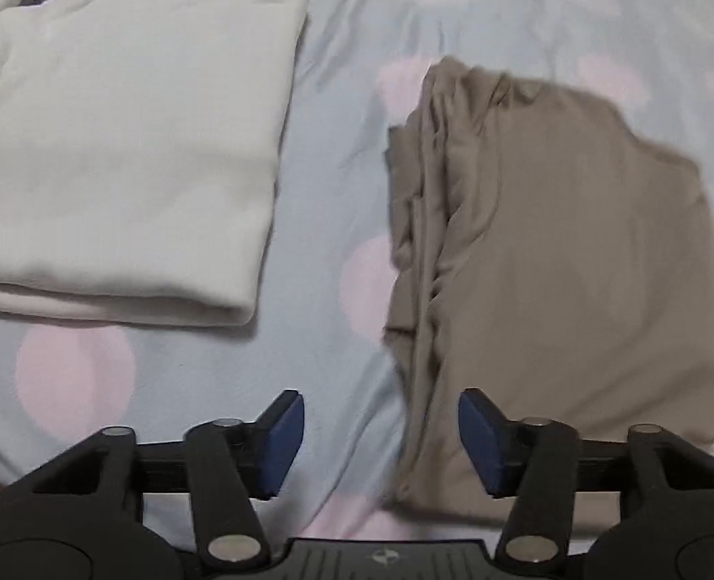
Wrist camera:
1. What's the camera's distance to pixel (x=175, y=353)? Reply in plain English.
Pixel (x=175, y=353) has a depth from the camera of 0.236 m.
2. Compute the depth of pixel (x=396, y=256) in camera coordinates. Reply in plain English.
Pixel (x=396, y=256) lies at roughly 0.266 m from the camera.
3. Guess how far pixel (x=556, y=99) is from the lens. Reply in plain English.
From where the picture was taken, pixel (x=556, y=99) is about 0.291 m away.
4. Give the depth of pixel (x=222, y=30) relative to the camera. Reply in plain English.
The range from the camera to pixel (x=222, y=30) is 0.284 m.
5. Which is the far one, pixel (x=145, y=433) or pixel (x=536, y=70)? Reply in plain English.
Comparing pixel (x=536, y=70) and pixel (x=145, y=433), the more distant object is pixel (x=536, y=70).
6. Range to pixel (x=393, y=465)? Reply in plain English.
The distance from the camera to pixel (x=393, y=465) comes out to 0.226 m.
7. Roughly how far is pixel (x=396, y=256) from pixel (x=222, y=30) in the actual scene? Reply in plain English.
From pixel (x=396, y=256) to pixel (x=222, y=30) it is 0.182 m.
